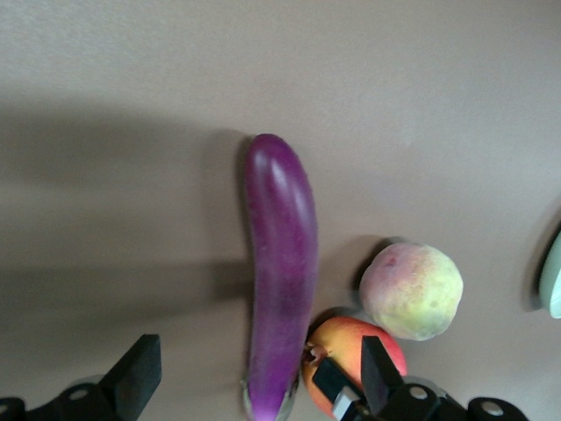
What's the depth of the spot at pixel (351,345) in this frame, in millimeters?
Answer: Roughly 250 mm from the viewpoint.
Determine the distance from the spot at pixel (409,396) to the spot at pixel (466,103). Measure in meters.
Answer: I'd say 0.265 m.
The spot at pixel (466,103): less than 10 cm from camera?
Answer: no
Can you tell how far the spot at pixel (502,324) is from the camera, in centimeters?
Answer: About 46.5 cm.
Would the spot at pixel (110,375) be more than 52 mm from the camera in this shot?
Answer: yes
